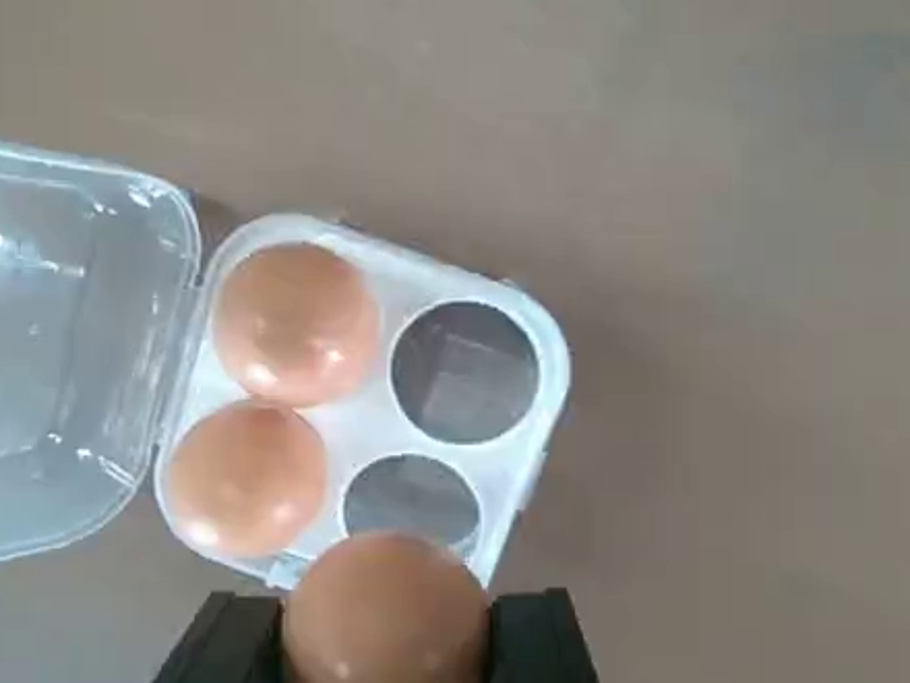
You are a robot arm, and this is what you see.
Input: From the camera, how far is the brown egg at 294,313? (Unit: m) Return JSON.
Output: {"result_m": 0.19}
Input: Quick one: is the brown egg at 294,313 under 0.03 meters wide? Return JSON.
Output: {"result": false}
